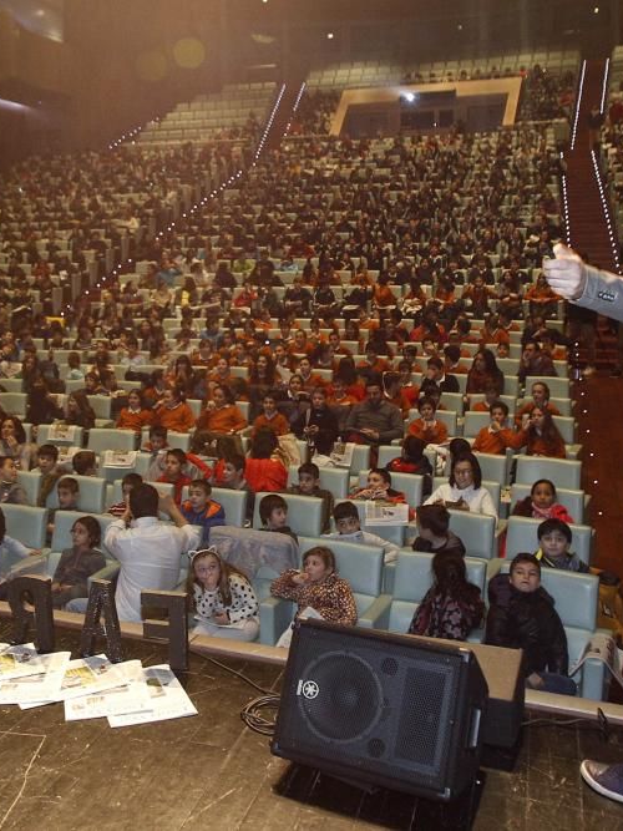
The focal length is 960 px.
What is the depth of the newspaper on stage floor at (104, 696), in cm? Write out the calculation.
Opposite edges: (63, 704), (142, 681)
Physical size ~ 24.4 cm
Apparent size = sqrt((142 - 63)**2 + (704 - 681)**2) = 82 px
Distance = focal length * physical size / apparent size = 960 * 24.4 / 82 = 285.7 cm
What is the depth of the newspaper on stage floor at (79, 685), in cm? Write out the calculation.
Opposite edges: (17, 702), (141, 671)
Physical size ~ 40.2 cm
Apparent size = sqrt((141 - 17)**2 + (702 - 671)**2) = 128 px
Distance = focal length * physical size / apparent size = 960 * 40.2 / 128 = 301.5 cm
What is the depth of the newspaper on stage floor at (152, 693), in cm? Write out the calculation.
Opposite edges: (106, 718), (194, 703)
Physical size ~ 26.4 cm
Apparent size = sqrt((194 - 106)**2 + (718 - 703)**2) = 89 px
Distance = focal length * physical size / apparent size = 960 * 26.4 / 89 = 284.8 cm
